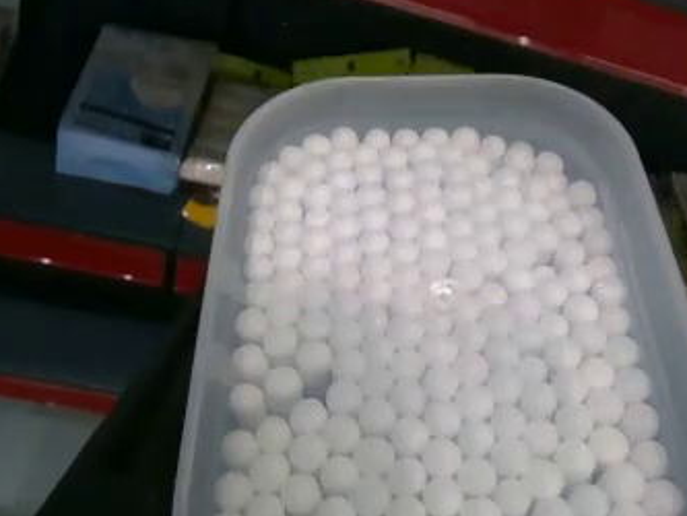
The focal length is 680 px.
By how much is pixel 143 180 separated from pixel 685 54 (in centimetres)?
52.3

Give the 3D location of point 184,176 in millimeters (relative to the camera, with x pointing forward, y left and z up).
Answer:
(715, 165, 83)

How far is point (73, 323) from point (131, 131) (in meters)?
0.471

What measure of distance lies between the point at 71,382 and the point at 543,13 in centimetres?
90.6

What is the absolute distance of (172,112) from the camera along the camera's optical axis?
738 millimetres

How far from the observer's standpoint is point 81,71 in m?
0.792

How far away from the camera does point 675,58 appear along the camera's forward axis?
38.9 cm

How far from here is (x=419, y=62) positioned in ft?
2.606

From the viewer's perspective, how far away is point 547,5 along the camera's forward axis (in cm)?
37.2

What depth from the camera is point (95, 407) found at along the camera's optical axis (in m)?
1.083

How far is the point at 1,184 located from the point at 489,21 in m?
0.536

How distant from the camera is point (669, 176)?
0.892m

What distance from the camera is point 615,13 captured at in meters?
0.374

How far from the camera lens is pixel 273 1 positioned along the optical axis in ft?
2.611

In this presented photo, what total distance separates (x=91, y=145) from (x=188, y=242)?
5.30 inches

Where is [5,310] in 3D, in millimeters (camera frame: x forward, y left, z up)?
(1053, 519, -82)

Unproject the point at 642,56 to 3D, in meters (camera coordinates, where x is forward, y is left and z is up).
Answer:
(0.389, -0.171, 0.115)

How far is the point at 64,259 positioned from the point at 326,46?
388mm
